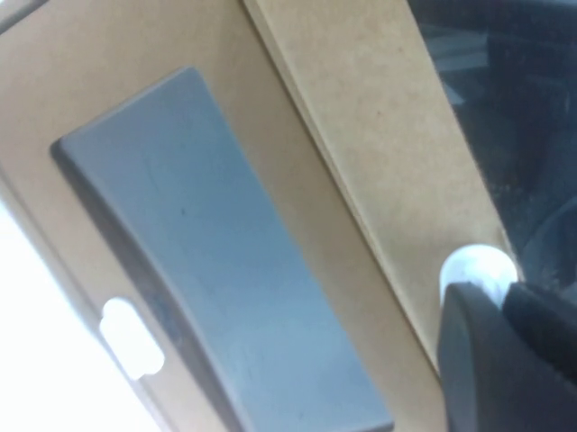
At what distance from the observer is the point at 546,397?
6.6 cm

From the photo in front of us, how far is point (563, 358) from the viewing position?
0.085 metres

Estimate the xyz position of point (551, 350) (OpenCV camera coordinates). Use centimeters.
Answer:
(4.3, 2.1, 8.8)

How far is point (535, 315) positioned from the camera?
0.097 metres

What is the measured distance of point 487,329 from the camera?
0.090m

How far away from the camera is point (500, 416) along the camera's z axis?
0.061 m

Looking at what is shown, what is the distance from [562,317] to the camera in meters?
0.094

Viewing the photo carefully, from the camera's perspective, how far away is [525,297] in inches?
4.09

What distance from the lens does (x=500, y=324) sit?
0.303 ft

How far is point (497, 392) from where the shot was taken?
6.8 cm

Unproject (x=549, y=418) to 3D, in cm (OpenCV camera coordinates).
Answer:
(2.9, 2.1, 6.0)
